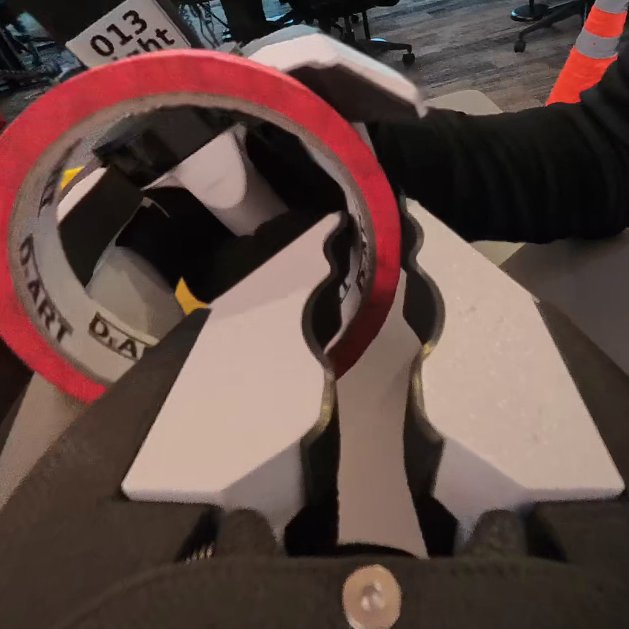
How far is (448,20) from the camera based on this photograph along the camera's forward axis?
295.1 centimetres

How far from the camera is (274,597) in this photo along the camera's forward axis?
5.4 cm

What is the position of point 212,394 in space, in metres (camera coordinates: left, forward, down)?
(0.015, 0.081, 0.012)

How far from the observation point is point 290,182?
187 mm

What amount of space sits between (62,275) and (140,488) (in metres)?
0.087

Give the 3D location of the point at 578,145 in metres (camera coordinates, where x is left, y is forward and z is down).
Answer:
(-0.203, 0.339, -0.131)

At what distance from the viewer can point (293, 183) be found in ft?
0.608

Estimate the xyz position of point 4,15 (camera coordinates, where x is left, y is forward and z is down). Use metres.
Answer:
(2.261, 3.699, -2.244)

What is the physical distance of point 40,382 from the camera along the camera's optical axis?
0.481 m

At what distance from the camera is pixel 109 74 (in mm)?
104

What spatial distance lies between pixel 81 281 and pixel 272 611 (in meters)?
0.122

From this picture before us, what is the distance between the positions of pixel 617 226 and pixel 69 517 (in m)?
0.429

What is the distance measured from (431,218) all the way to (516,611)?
88 mm

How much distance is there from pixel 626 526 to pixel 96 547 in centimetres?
6.3

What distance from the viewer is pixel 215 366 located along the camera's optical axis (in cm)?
8.5

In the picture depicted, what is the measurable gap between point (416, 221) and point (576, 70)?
1.584 meters

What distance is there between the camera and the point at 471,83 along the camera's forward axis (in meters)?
2.250

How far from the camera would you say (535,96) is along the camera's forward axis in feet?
6.650
